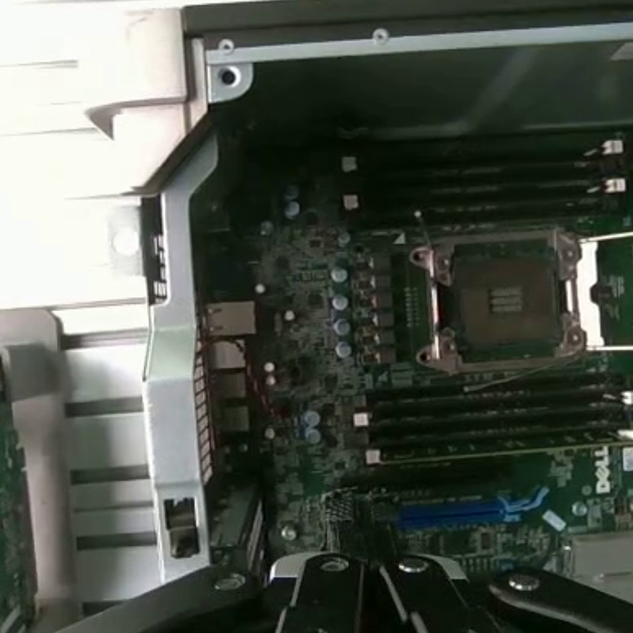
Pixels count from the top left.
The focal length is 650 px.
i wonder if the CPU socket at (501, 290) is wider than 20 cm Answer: No
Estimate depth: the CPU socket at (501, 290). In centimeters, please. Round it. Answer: 36 cm
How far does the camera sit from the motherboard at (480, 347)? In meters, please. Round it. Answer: 0.36 m
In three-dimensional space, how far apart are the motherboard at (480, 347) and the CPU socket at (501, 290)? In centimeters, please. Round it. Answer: 3 cm
